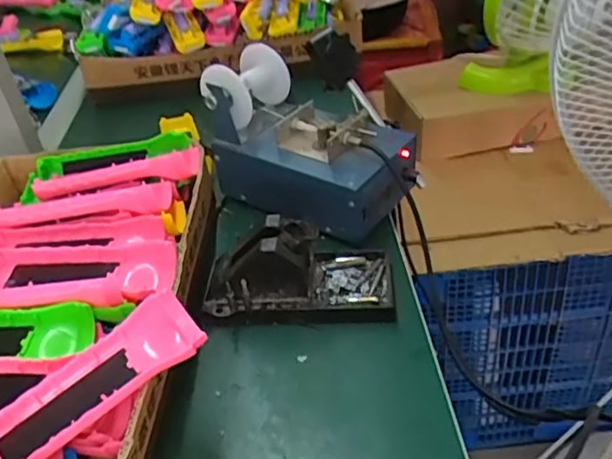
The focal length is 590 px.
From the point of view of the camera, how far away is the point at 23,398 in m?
0.362

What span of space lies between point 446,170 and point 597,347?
0.412m

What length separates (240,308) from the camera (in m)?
0.490

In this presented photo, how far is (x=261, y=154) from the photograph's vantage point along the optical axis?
1.846 ft

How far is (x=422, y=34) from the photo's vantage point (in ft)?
4.934

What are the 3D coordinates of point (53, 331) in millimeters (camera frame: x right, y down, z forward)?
(-184, 74, 429)

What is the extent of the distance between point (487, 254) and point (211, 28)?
1.596 feet

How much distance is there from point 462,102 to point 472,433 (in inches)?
25.81

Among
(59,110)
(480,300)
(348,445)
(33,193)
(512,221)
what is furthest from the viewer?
(59,110)

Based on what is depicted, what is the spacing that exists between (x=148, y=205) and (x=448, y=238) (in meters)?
0.463

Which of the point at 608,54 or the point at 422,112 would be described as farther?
the point at 422,112

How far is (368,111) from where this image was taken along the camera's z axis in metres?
0.600

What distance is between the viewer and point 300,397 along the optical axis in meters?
0.433

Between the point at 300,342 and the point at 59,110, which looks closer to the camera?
the point at 300,342

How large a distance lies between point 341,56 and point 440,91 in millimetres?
413

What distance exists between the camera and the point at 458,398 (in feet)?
3.618

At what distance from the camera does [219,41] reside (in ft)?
2.667

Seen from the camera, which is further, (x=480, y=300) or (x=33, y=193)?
(x=480, y=300)

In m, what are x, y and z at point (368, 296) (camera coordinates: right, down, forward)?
(0.053, 0.056, 0.501)

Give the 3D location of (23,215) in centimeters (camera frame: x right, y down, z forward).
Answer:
(-25.0, -1.3, 52.0)

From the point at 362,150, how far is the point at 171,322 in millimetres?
247

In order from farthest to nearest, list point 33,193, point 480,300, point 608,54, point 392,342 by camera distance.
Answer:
point 480,300
point 33,193
point 392,342
point 608,54

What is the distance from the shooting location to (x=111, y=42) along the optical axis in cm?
81.4
